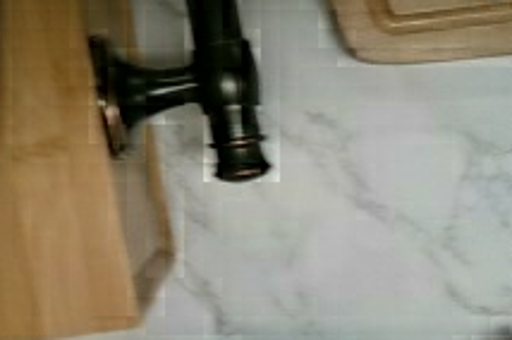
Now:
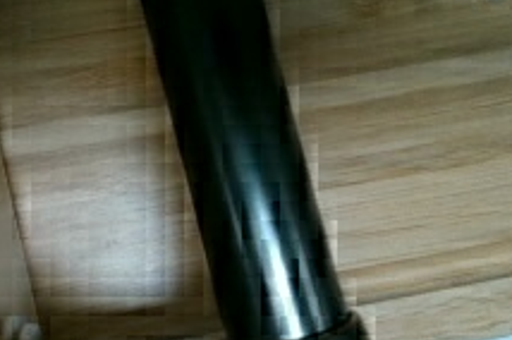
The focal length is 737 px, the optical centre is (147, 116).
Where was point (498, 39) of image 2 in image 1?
out of view
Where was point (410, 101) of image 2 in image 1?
out of view
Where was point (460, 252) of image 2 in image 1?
out of view
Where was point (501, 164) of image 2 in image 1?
out of view
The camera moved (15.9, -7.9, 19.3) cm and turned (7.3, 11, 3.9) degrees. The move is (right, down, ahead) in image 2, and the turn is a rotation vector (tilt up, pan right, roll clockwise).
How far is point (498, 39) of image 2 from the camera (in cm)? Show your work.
In image 1: out of view, so can't triangulate
Depth by eye: about 20.3 cm
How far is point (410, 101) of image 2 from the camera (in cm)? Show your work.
In image 1: out of view, so can't triangulate
Depth by eye: about 20.2 cm
